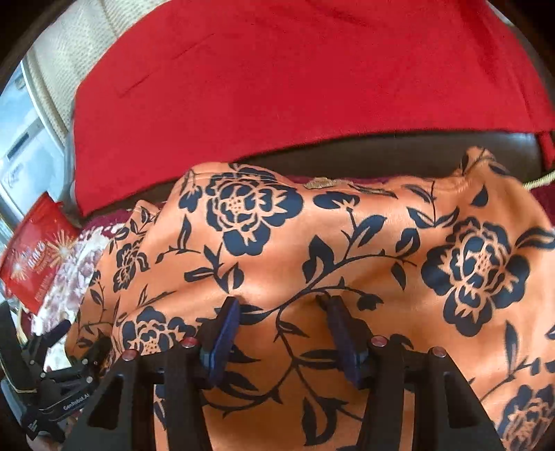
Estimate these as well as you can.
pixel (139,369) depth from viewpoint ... 5.8cm.
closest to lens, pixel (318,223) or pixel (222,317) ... Pixel (222,317).
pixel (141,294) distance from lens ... 14.6cm.
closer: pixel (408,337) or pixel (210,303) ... Pixel (408,337).
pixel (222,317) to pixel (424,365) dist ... 9.4cm.
